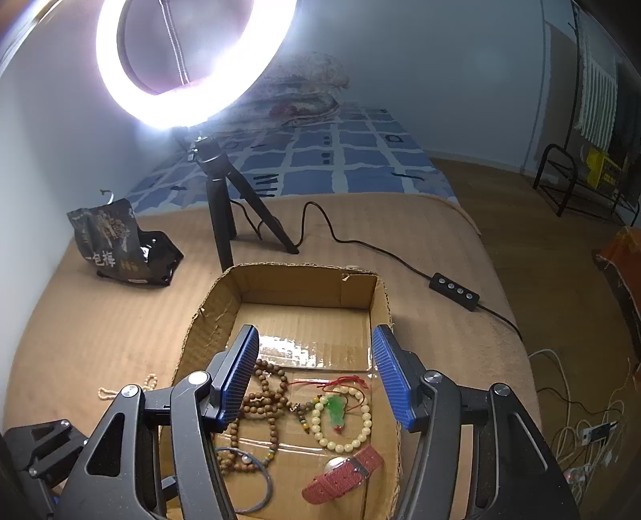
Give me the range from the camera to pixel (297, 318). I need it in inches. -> 10.6
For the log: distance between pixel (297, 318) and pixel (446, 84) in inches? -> 61.6
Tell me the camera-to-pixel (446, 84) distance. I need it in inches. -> 39.6
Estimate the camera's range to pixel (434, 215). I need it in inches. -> 15.6
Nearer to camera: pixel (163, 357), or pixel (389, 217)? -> pixel (163, 357)
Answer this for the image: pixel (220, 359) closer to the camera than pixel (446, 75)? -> Yep.
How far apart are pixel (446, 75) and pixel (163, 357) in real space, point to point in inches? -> 67.3
